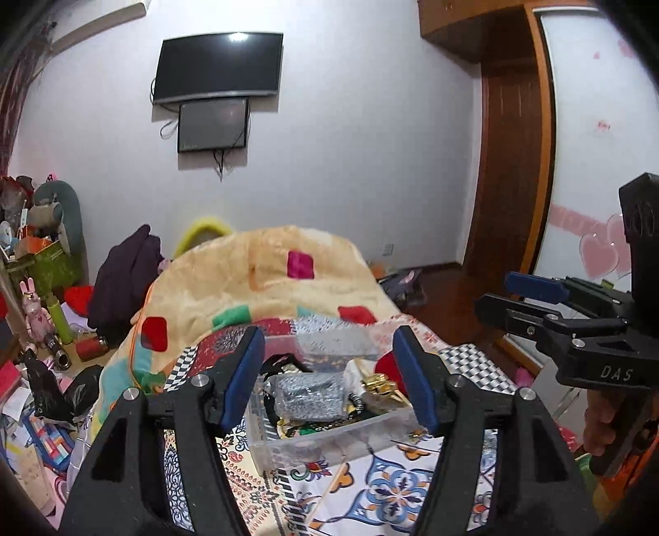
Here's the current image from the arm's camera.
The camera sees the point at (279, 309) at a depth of 1.8ft.
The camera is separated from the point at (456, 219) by 6.9ft.
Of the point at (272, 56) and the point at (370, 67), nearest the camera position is the point at (272, 56).
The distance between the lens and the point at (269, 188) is 4.7ft.
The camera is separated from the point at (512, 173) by 5.0ft.
